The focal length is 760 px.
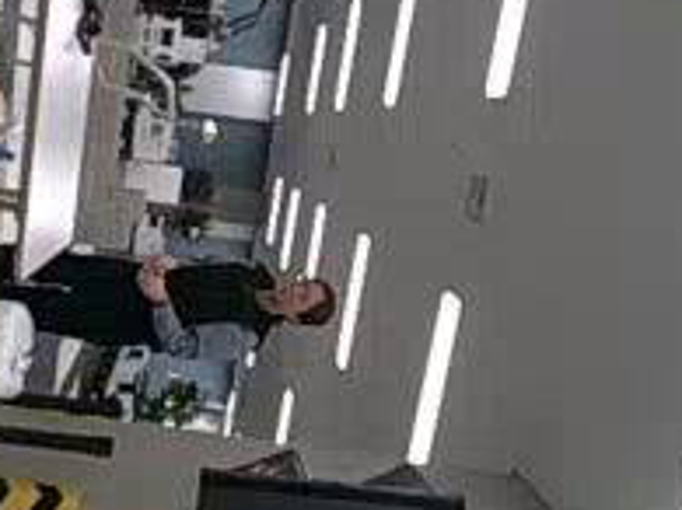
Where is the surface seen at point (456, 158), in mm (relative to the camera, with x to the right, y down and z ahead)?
(700, -612, 5113)

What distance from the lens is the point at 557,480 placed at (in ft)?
10.827

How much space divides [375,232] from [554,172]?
2.964 metres

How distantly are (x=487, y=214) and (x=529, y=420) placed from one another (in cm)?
129.6

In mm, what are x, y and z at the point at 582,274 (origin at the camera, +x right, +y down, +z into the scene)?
(970, 83, 3404)

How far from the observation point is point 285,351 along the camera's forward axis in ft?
31.861

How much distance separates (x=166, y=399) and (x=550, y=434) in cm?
873.7

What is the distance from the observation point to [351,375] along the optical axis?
6.681 metres

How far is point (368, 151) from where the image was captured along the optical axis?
24.281 feet

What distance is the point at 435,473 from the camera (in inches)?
133.92

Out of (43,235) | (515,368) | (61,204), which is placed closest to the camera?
(43,235)

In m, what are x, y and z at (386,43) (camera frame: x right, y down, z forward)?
(0.379, -1.967, 7.335)

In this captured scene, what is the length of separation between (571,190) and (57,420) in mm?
2439

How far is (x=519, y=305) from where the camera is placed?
3.910m

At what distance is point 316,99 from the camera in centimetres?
1019.6

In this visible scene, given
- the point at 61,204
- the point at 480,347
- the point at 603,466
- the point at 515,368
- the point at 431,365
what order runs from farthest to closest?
the point at 431,365 → the point at 480,347 → the point at 515,368 → the point at 603,466 → the point at 61,204

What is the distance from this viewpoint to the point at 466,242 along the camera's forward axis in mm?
4700

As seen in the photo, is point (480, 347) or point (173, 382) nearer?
point (480, 347)

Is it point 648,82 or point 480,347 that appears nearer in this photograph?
point 648,82

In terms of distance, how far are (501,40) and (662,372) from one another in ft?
7.763

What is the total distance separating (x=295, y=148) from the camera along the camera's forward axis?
34.942ft

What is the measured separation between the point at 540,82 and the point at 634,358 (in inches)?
66.92

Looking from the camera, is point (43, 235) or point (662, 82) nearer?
point (43, 235)
